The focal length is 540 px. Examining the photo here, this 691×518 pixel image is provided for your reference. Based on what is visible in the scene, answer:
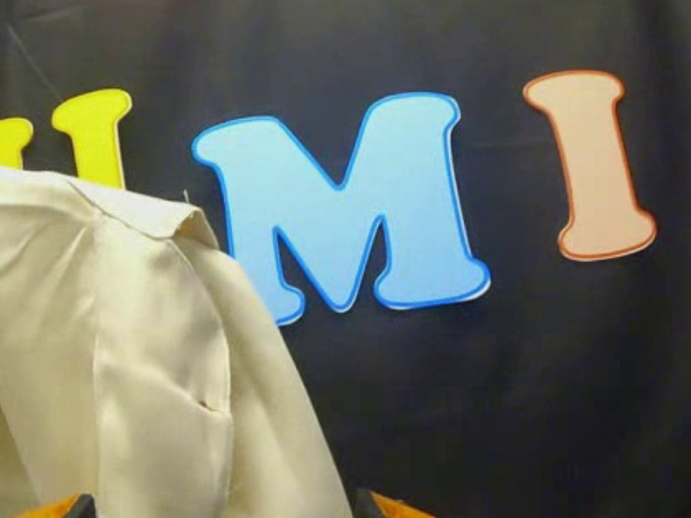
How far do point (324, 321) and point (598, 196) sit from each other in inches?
17.40

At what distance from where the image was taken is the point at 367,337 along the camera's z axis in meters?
0.692

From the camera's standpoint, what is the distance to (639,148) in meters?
0.700

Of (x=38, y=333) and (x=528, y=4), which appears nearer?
(x=38, y=333)

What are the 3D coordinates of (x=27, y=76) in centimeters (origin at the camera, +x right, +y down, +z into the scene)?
(-46.6, -32.9, 65.1)

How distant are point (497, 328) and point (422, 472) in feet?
0.884

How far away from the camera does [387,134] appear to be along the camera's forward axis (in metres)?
0.667

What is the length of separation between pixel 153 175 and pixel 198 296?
1.681 ft

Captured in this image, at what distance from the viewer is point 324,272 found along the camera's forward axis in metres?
0.672

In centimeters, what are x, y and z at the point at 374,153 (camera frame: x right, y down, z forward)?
(4.1, -15.3, 66.7)

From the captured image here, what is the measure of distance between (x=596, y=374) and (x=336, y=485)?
631 millimetres

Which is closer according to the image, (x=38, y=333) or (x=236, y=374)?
(x=38, y=333)

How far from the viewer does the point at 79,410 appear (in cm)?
17.6

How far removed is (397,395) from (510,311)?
0.672 ft

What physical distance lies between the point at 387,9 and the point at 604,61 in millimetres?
346

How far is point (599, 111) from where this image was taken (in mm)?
689

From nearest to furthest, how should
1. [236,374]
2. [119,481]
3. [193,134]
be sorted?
[119,481] < [236,374] < [193,134]

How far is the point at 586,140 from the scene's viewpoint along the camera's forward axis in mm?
690

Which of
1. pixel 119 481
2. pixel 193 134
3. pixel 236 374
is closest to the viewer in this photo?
pixel 119 481

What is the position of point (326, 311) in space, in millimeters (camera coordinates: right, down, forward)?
(-24, 77, 683)

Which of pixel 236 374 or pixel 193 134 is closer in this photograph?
pixel 236 374

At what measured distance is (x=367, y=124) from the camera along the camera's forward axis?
66.6cm

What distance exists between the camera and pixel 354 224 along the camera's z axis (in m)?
0.671
